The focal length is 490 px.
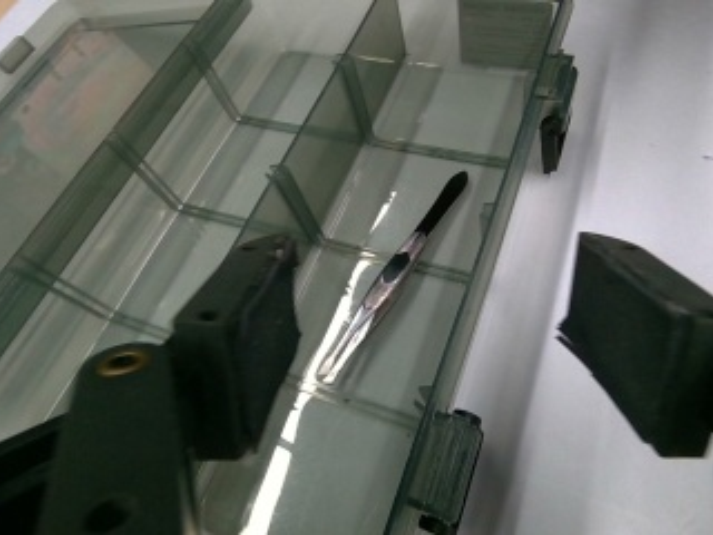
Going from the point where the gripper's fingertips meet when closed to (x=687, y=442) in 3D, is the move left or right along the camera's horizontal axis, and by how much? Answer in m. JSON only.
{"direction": "right", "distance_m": 0.029}

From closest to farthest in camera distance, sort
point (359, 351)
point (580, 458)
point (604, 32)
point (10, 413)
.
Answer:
point (580, 458), point (359, 351), point (10, 413), point (604, 32)

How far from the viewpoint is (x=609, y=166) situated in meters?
0.163

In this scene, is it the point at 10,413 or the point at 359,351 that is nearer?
the point at 359,351

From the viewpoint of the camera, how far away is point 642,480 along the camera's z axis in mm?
117

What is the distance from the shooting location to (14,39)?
27.1cm

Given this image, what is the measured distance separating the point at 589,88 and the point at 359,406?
0.488 feet

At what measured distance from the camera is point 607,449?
0.123 meters

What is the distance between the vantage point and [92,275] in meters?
0.179

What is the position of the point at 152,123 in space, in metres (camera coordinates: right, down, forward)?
(-0.072, -0.051, 0.179)

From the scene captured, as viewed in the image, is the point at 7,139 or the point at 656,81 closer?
the point at 656,81

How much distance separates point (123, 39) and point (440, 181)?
200 mm

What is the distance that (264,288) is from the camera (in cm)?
8.7

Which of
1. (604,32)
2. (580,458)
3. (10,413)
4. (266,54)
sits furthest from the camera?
(266,54)

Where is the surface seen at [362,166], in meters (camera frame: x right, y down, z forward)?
(0.003, -0.039, 0.188)

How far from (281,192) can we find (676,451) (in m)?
0.115

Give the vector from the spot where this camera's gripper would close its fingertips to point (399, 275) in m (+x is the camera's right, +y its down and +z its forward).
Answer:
(-0.006, 0.001, 0.046)

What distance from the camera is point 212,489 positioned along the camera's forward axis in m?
0.143

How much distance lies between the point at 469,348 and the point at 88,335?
0.431 feet

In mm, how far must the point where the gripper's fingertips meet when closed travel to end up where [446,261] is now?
51

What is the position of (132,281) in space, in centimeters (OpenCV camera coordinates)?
(-8.2, 0.5, 18.6)

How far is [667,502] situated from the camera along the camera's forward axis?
0.373ft

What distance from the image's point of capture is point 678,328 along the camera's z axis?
0.062 metres

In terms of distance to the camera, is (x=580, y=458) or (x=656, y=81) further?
(x=656, y=81)

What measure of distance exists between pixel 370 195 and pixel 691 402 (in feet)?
0.433

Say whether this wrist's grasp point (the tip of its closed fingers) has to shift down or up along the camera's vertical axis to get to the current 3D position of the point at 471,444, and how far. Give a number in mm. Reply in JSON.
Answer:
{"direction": "down", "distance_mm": 38}

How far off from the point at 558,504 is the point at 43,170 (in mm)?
245
